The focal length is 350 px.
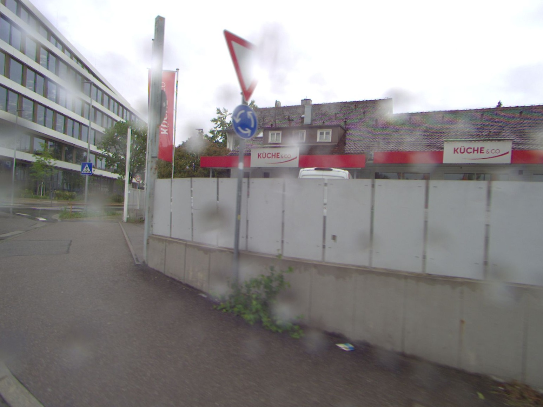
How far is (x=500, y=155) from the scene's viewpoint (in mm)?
16687

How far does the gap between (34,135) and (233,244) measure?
6158 cm

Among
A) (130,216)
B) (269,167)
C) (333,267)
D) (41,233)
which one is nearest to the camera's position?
(333,267)

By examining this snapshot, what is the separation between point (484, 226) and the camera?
3305 mm

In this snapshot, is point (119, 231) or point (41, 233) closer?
point (41, 233)

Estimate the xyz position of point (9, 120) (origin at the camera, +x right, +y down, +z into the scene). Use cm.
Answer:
(-3464, -1051, 4491)

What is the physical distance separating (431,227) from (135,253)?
540 centimetres

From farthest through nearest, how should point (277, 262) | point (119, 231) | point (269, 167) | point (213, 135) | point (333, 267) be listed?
point (213, 135) → point (269, 167) → point (119, 231) → point (277, 262) → point (333, 267)

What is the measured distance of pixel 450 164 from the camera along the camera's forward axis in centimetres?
1861

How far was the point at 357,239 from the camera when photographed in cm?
377

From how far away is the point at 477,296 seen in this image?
3241 millimetres

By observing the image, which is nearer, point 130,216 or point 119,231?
point 119,231

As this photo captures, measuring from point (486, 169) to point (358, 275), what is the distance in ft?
61.1

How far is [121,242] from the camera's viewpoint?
8252 millimetres

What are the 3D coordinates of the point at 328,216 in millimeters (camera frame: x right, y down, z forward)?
(640, 144, 3912)

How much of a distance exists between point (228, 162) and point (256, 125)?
51.3 ft

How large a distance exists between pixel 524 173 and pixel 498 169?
1.12m

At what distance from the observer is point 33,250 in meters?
6.71

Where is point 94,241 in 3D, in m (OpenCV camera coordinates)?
(-4.31, 0.89, 8.26)

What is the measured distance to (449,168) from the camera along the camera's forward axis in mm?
19513

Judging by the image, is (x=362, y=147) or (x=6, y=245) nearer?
(x=6, y=245)

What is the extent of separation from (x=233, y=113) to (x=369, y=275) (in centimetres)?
232

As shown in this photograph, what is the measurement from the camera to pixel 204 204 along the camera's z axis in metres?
4.88
